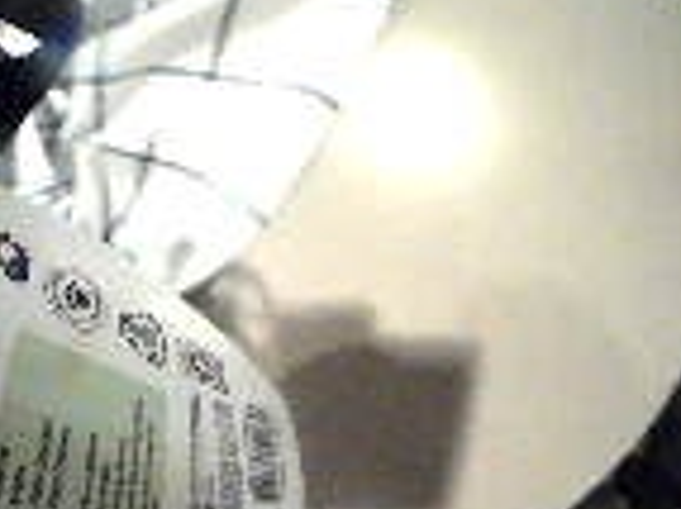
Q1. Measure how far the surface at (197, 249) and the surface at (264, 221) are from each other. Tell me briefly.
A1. roughly 1.3 inches

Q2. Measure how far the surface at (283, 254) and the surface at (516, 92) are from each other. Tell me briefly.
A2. roughly 5.0 inches

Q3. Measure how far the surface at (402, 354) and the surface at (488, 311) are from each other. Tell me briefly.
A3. roughly 1.6 inches

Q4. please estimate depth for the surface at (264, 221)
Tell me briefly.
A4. About 5.9 inches from the camera.

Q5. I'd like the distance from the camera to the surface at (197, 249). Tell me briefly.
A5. It's about 6.0 inches away.

